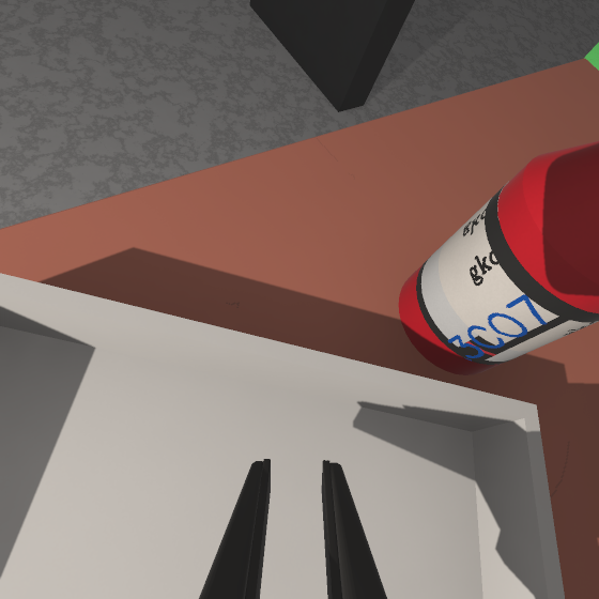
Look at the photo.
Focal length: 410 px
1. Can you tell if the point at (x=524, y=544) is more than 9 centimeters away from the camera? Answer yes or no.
Yes
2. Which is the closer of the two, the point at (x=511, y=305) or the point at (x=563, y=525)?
point at (x=511, y=305)
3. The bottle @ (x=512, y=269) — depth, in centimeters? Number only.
12.2
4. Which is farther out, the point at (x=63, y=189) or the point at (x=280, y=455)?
point at (x=63, y=189)
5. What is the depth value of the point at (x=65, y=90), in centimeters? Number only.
131.6
